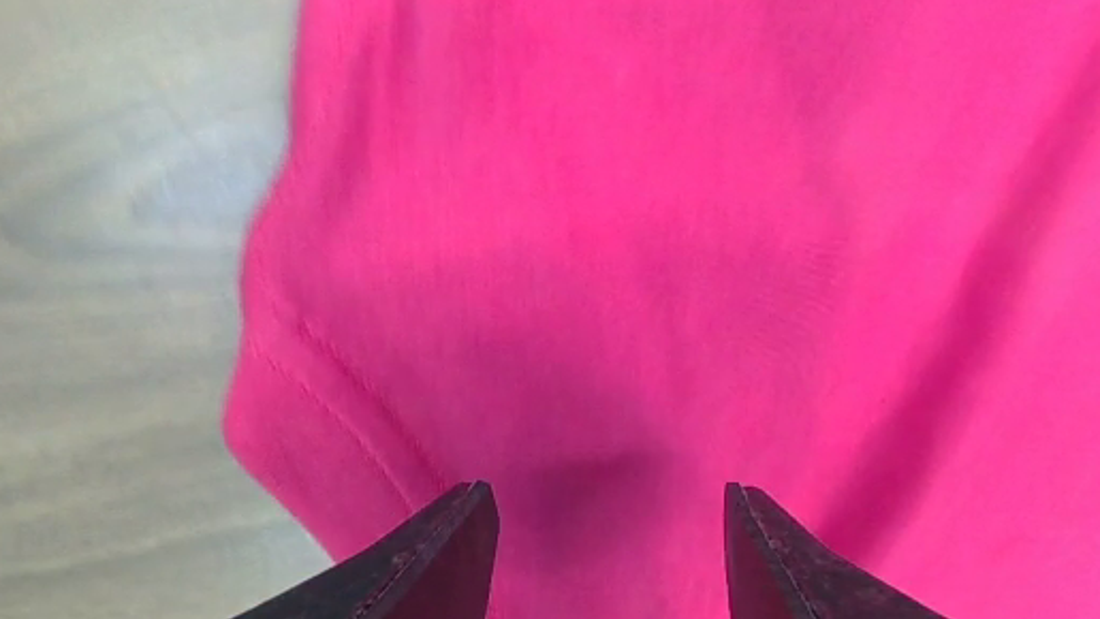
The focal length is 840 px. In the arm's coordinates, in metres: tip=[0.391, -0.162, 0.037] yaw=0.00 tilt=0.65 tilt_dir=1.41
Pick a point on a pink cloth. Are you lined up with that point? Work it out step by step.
Pink cloth: at (887, 205)
Spot straight below the gripper: (599, 463)
Error right in the picture ≈ 0.057 m
Error up in the picture ≈ 0.051 m
Picture right, in the arm's axes = (cos(yaw), sin(yaw)) = (cos(0.00), sin(0.00)) = (1.000, 0.000)
Picture up, in the arm's axes = (-sin(yaw), cos(yaw)) = (0.000, 1.000)
Move = error right × picture right + error up × picture up = 0.057 × (1.000, 0.000) + 0.051 × (0.000, 1.000) = (0.057, 0.051) m
Goal = tip + move = (0.391, -0.162) + (0.057, 0.051) = (0.448, -0.111) m
Length of the move = √(0.057² + 0.051²) = 0.076 m
Lined up (within 0.02 m)? 0.076 ≥ 0.02, so no
